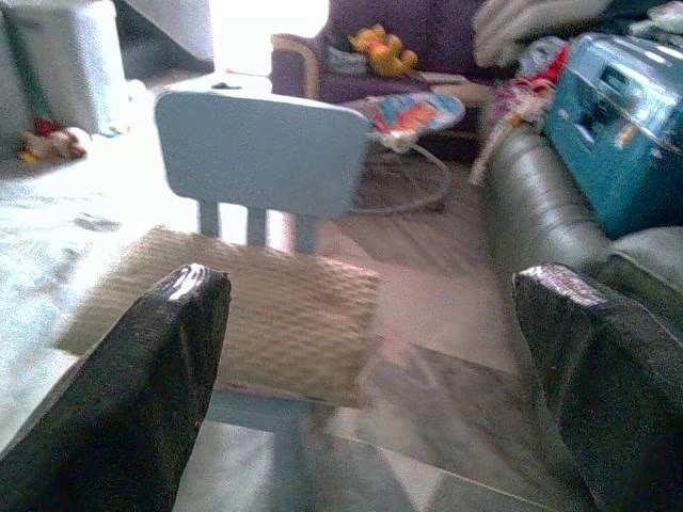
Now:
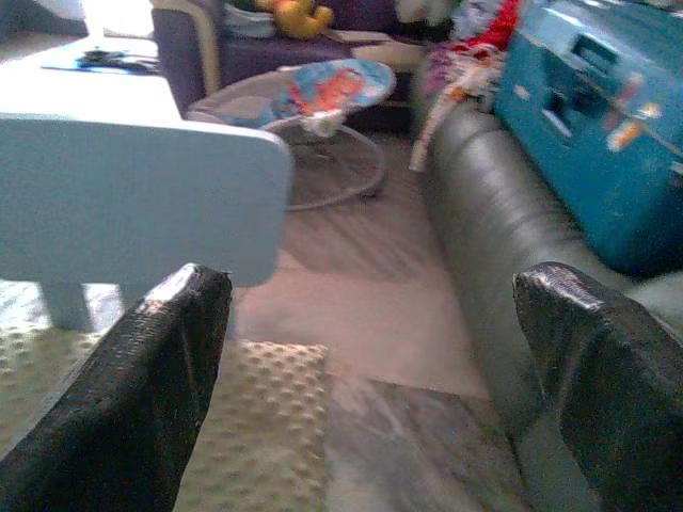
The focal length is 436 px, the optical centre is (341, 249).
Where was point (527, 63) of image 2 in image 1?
[569, 90]
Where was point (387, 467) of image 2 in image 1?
[420, 409]
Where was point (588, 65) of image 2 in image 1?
[609, 87]
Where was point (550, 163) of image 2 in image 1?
[578, 167]
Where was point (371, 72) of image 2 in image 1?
[445, 103]
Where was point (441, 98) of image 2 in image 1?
[501, 123]
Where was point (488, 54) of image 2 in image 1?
[545, 88]
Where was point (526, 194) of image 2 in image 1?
[556, 191]
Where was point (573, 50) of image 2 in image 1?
[601, 77]
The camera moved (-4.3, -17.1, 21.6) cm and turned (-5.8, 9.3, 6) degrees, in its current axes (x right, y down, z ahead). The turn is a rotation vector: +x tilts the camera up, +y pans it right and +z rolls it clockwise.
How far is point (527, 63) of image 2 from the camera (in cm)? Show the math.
Same point in image 1: (569, 90)
Lens distortion: small
Without the rotation = (569, 90) rotated by (5.8, -9.3, -6) degrees = (474, 31)
Parallax in x = 474 - 527 = -53 px
Pixels from centre = 474 - 341 = 133 px
Depth = (focal length * move right - pixels from centre * move ahead) / parallax = (436 * (-4.3) - 133 * 21.6) / (-53) = (-1874.8 - 2872.8) / (-53) = -4747.6 / (-53) = 89.6 cm
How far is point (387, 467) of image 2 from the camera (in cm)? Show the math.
Same point in image 1: (420, 409)
Lens distortion: small
Without the rotation = (420, 409) rotated by (5.8, -9.3, -6) degrees = (360, 353)
Parallax in y = 353 - 467 = -114 px
Pixels from centre = 353 - 249 = 104 px
Depth = (focal length * move down - pixels from centre * move ahead) / parallax = (436 * (-17.1) - 104 * 21.6) / (-114) = (-7455.6 - 2246.4) / (-114) = -9702 / (-114) = 85.1 cm
